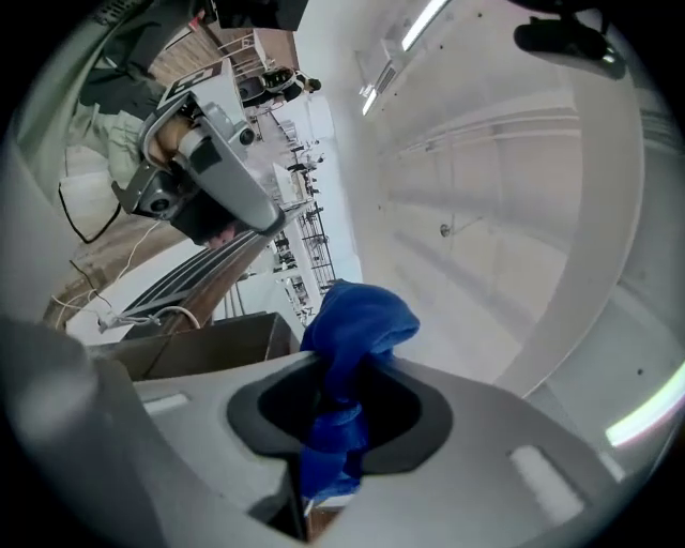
**Question:** How much greater is the camera distance to pixel (x=380, y=179) than to pixel (x=466, y=318), in metres? Tell me briefly.
**Answer:** How much farther pixel (x=380, y=179) is than pixel (x=466, y=318) from the camera: 1.99 m.

**Question:** What's the range from the camera to pixel (x=436, y=185), in metres? Tell me briefly.
**Answer:** The distance between the lens and pixel (x=436, y=185) is 2.67 m.

**Question:** Tell me whether pixel (x=409, y=162) is closer to the camera than pixel (x=473, y=186). Return a boolean.
**Answer:** false

**Question:** Please compare pixel (x=439, y=338) and pixel (x=458, y=302) and say which is nearer to the camera. Tell me briefly.
**Answer:** Of the two, pixel (x=439, y=338) and pixel (x=458, y=302), the one nearest the camera is pixel (x=458, y=302).

**Question:** How far would I have to move to get from pixel (x=409, y=162) to pixel (x=380, y=179) in a straight line, in metres? Tell me briefly.
**Answer:** Pixel (x=409, y=162) and pixel (x=380, y=179) are 1.60 m apart.

